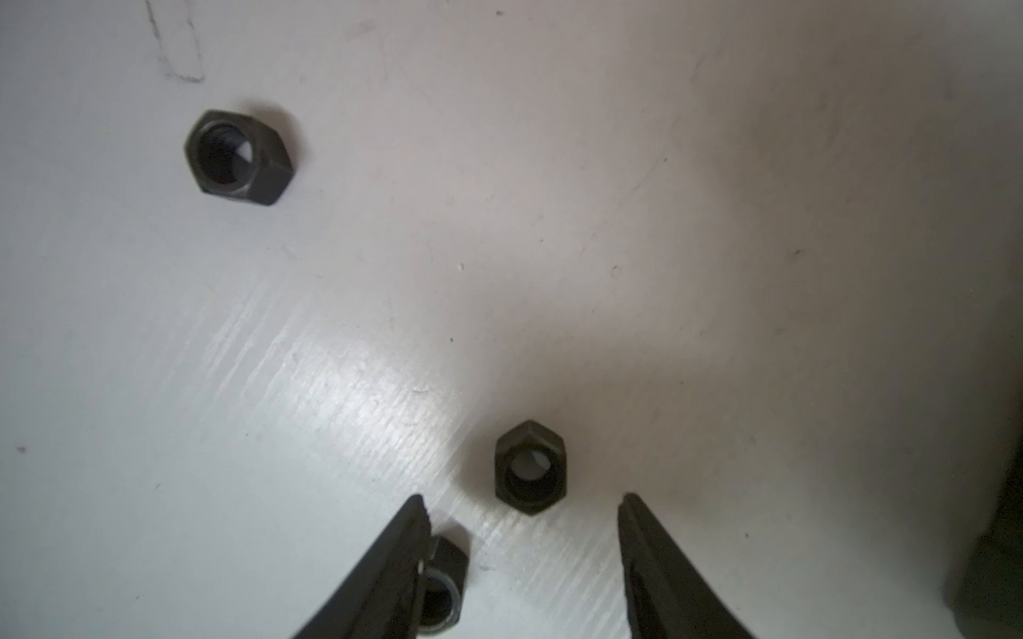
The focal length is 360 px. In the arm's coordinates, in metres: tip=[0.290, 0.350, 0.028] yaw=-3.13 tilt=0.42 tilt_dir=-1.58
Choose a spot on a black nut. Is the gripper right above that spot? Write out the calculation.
Black nut: at (529, 467)
Where the gripper would land: (520, 496)
Gap right in the picture ≈ 0.003 m
Gap up in the picture ≈ 0.004 m
Picture right, in the arm's axes = (cos(yaw), sin(yaw)) = (cos(-3.13), sin(-3.13)) = (-1.000, -0.012)
Picture up, in the arm's axes = (-sin(yaw), cos(yaw)) = (0.012, -1.000)
Move = gap right × picture right + gap up × picture up = 0.003 × (-1.000, -0.012) + 0.004 × (0.012, -1.000) = (-0.003, -0.004) m
Target = tip + move = (0.290, 0.350) + (-0.003, -0.004) = (0.287, 0.346) m
Distance to move = √((-0.003)² + (-0.004)²) = 0.005 m
Lined up (within 0.02 m)? 0.005 < 0.02, so yes
